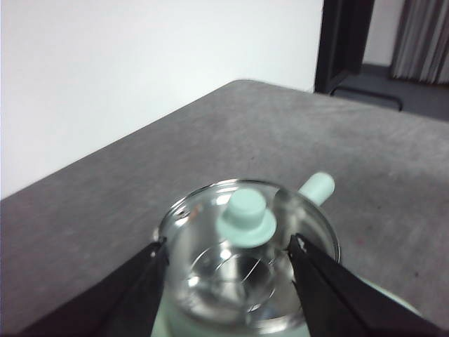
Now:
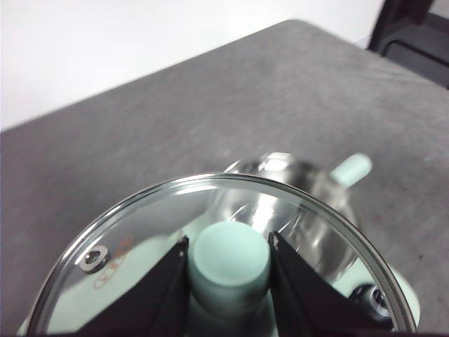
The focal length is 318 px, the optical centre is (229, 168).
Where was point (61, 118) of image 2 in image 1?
[3, 209]
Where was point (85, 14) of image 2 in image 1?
[18, 99]
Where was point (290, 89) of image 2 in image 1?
[243, 137]
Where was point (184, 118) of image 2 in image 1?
[137, 183]
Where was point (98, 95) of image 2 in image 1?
[44, 179]
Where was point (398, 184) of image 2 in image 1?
[371, 203]
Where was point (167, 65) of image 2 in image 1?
[117, 138]
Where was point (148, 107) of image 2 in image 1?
[98, 180]
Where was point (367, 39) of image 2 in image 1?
[311, 89]
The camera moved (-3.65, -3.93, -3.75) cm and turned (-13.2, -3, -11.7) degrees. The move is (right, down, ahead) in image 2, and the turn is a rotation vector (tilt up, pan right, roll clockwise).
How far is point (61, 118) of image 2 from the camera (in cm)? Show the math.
Match in image 1: (3, 209)
Lens distortion: small
Corrected for the turn = (3, 209) rotated by (13.2, 3, 11.7) degrees = (28, 92)
Disparity in x = 28 − 61 = -33 px
Pixels from centre = 28 − 229 = -201 px
Depth = (focal length × move right − pixels from centre × move ahead) / disparity = (318 × (-3.65) − (-201) × (-3.75)) / (-33) = (-1160.7 − 753.75) / (-33) = -1914.45 / (-33) = 58.0 cm
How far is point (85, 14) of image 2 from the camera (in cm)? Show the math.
Match in image 1: (18, 99)
Lens distortion: small
Corrected for the turn = (18, 99) rotated by (13.2, 3, 11.7) degrees = (49, -23)
Disparity in y = -23 − 14 = -37 px
Pixels from centre = -23 − 168 = -191 px
Depth = (focal length × move down − pixels from centre × move ahead) / disparity = (318 × (-3.93) − (-191) × (-3.75)) / (-37) = (-1249.74 − 716.25) / (-37) = -1965.99 / (-37) = 53.1 cm
